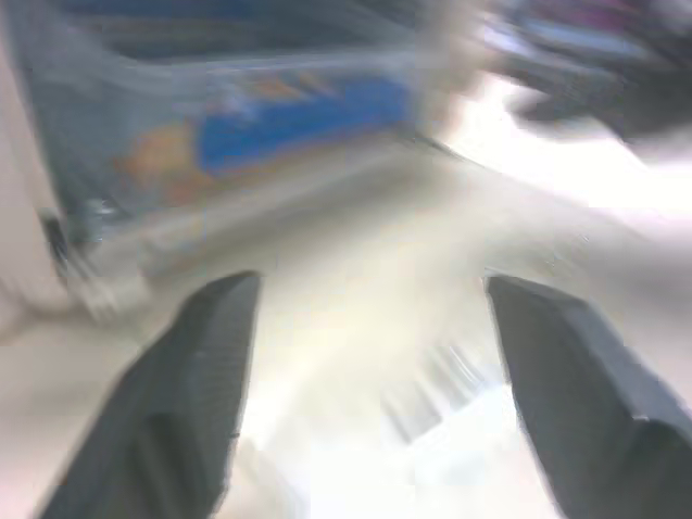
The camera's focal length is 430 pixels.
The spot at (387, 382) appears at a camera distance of 17.6 cm.
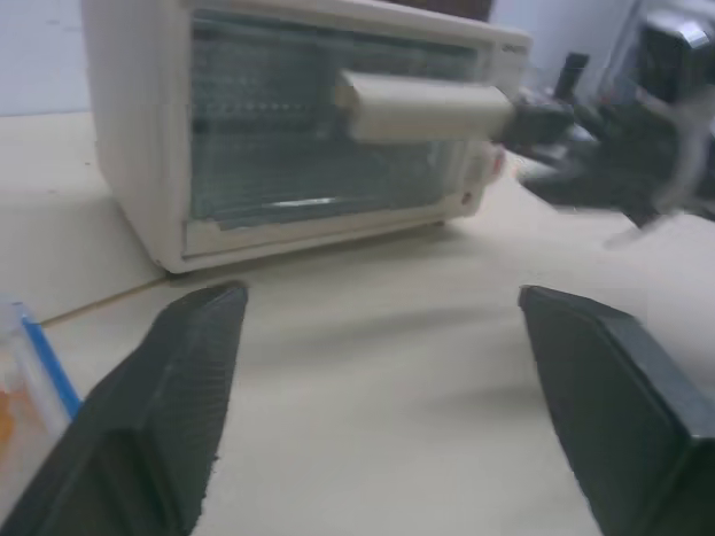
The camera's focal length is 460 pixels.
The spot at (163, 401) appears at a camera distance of 6.1 cm.
